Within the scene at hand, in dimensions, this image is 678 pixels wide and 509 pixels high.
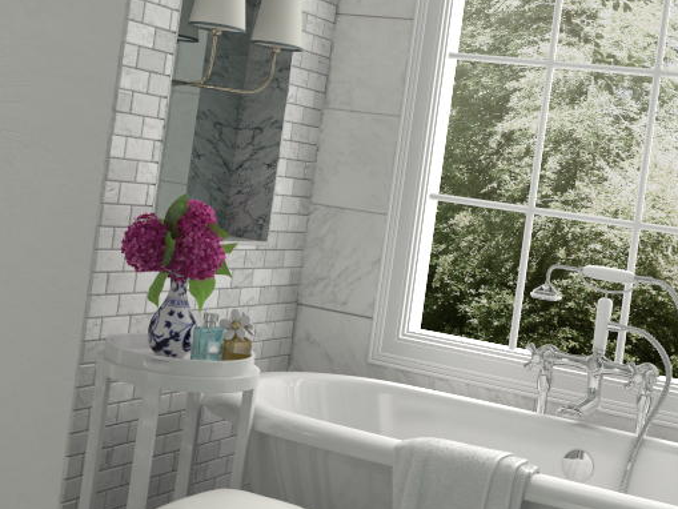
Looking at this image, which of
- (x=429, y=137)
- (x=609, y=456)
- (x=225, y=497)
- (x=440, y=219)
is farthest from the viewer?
(x=440, y=219)

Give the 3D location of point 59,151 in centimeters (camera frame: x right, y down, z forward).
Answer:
(-82, -31, 352)

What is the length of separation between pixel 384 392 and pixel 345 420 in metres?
0.16

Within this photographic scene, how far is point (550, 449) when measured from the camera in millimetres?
3762

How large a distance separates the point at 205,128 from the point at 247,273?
53 cm

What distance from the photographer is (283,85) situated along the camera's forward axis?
4.24 m

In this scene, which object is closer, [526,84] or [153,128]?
[153,128]

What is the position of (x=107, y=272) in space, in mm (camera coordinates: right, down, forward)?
(-679, 50, 3519)

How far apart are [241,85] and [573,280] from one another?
547 centimetres

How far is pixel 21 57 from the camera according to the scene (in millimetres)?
3586

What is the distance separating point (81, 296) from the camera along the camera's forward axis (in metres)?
3.47

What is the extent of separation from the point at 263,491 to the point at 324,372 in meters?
1.04

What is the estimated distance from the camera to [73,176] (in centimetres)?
349

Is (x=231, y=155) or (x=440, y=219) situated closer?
(x=231, y=155)

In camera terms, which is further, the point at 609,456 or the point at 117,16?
the point at 609,456

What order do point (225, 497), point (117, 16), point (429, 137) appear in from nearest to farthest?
point (225, 497)
point (117, 16)
point (429, 137)

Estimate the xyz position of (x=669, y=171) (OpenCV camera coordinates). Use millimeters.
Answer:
(2525, -634, 8884)

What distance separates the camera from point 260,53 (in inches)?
169

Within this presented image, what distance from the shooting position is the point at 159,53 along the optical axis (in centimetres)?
355

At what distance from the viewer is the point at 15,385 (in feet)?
11.8

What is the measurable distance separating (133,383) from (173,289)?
0.32m

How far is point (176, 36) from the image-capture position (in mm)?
3610

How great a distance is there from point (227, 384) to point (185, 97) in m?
1.24
